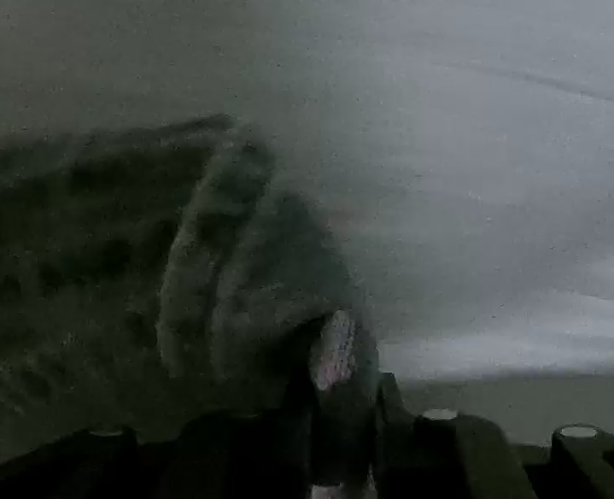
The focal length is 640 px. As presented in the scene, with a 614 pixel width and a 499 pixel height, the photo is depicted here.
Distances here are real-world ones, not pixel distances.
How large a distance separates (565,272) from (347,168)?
0.669 ft

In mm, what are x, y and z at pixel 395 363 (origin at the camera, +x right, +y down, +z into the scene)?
(69, 90, 493)

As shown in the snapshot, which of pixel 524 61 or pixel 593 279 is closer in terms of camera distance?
pixel 524 61

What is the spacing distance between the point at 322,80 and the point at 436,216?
0.124 m

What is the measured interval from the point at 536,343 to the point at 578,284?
6.6 centimetres

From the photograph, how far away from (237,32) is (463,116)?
0.495 ft

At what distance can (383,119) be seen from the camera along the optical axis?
383mm

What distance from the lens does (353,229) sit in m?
0.419

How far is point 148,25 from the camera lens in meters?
0.337

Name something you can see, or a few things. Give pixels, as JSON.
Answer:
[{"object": "dark teal towel", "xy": [108, 264]}]

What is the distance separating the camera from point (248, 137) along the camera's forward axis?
0.375 metres

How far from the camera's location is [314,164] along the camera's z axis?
391 millimetres

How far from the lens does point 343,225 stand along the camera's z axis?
0.416m

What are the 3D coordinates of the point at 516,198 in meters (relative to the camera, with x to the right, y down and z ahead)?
(0.145, -0.034, 0.427)

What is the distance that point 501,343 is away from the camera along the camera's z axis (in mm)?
502

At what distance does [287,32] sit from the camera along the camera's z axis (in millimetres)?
351

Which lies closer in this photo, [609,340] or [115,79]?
[115,79]
